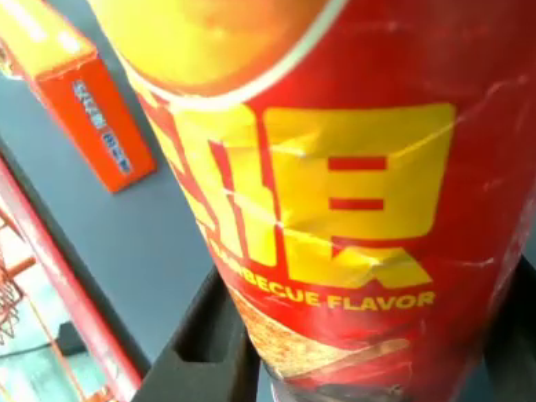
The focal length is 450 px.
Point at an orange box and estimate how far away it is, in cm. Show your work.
Pixel: (40, 50)
Endpoints: (34, 92), (89, 42)
Size in pixels = √((89 - 34)² + (92 - 42)²) = 74 px
Physical size ≈ 4.5 cm
Depth = focal length × physical size / size in pixels = 450 × 4.5 / 74 = 27.4 cm
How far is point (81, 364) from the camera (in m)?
1.215
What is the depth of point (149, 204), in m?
0.349
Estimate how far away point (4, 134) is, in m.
0.428
